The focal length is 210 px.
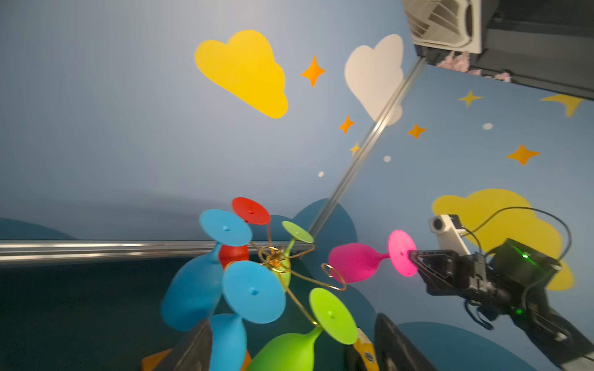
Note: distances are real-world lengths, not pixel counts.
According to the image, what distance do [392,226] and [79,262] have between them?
3.072 ft

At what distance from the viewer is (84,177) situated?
40.8 cm

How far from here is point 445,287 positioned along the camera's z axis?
348 millimetres

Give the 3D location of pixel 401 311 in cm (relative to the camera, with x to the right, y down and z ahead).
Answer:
(40.0, 38.0, 77.2)

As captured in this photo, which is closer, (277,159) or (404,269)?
(404,269)

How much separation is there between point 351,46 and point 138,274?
2.615 ft

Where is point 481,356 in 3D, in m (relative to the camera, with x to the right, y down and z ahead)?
(0.564, 0.430, 0.618)

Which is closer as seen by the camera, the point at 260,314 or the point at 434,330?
the point at 260,314

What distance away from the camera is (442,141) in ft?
2.432

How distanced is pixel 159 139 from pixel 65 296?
13.41 inches

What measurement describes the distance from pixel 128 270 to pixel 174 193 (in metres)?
0.208

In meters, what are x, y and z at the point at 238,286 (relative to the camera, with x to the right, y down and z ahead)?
(-0.057, 0.083, 0.219)

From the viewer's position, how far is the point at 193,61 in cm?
40.3

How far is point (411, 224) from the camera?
77.9 centimetres

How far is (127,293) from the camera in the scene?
47.1cm

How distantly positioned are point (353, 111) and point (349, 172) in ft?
0.870

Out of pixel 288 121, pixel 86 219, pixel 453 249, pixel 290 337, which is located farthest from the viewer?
pixel 288 121

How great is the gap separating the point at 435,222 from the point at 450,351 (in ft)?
1.718

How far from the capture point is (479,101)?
68.7cm

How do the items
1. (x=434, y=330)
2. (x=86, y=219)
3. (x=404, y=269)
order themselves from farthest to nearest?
(x=434, y=330)
(x=86, y=219)
(x=404, y=269)

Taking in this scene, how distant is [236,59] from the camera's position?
441mm

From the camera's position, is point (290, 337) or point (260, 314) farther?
point (290, 337)

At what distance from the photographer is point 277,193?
29.41 inches
